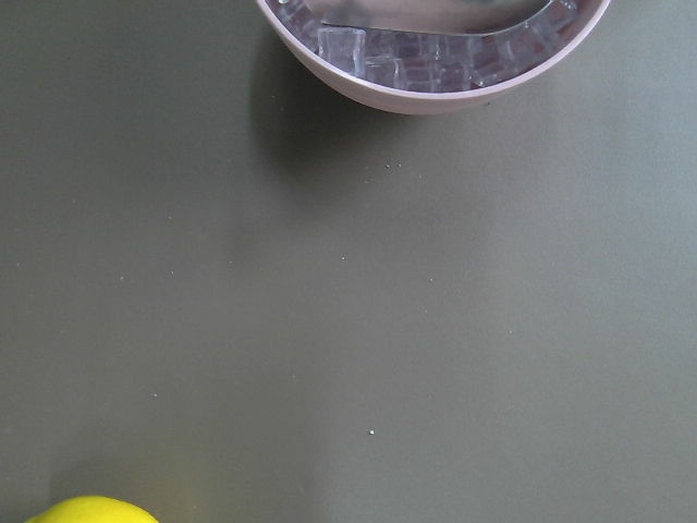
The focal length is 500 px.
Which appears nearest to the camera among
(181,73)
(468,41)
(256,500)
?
(468,41)

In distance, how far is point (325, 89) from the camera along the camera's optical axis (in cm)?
34.2

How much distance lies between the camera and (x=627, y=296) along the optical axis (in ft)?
1.090

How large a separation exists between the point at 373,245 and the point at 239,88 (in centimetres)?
14.0

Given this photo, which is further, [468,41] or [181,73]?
[181,73]

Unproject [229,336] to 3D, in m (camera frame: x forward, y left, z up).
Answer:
(0.327, 0.078, -0.050)

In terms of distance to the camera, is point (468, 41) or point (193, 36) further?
point (193, 36)

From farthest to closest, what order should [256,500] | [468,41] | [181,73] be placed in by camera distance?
[181,73], [256,500], [468,41]

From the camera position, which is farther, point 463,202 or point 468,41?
point 463,202

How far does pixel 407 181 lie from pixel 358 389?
0.141m

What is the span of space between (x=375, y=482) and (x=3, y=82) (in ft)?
1.188

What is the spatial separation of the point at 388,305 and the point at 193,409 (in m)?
0.142

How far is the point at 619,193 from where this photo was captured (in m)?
0.338

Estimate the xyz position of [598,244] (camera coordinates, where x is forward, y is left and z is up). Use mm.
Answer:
(335, -165, 10)

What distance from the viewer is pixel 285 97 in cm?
34.1

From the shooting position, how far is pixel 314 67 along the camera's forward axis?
0.828ft

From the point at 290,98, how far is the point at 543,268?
0.671ft

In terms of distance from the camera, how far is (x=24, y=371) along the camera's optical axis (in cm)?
32.3

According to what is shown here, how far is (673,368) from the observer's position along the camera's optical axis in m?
0.329

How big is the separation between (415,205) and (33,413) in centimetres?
28.1

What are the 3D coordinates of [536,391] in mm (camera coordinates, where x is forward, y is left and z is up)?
(326, -121, -85)

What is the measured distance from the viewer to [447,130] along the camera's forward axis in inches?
13.42

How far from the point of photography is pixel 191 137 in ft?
1.107
